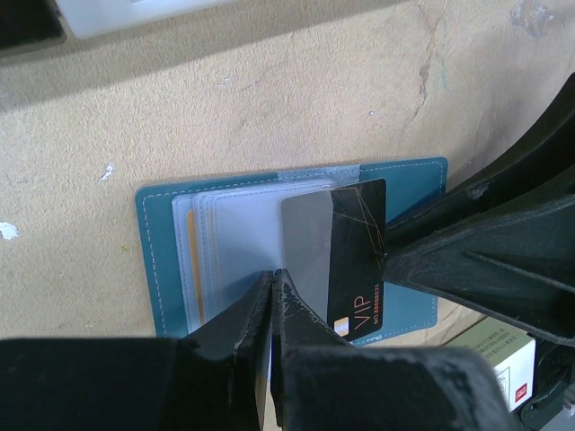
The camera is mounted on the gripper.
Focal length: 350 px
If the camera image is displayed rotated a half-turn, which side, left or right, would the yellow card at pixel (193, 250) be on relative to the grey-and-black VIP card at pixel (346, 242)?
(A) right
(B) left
A
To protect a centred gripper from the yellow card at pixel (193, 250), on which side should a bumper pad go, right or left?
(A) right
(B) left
B
